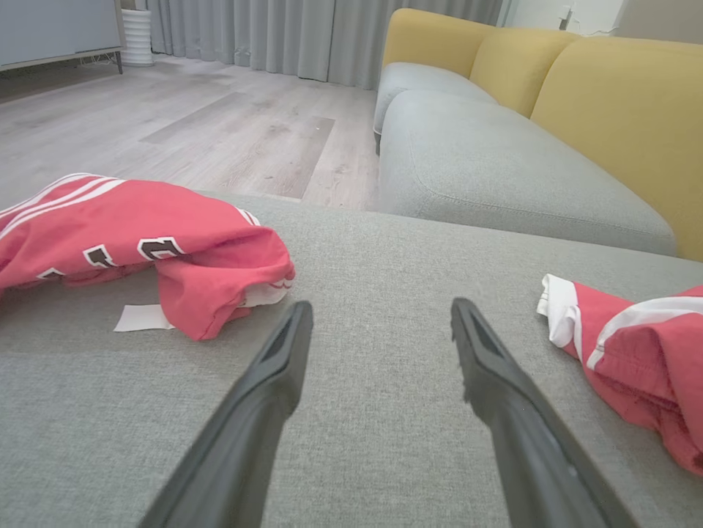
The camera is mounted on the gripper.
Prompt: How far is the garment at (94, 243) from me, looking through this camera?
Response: approx. 222 mm

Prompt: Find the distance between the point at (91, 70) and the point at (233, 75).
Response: approx. 963 mm

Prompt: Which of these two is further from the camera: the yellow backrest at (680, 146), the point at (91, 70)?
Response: the point at (91, 70)

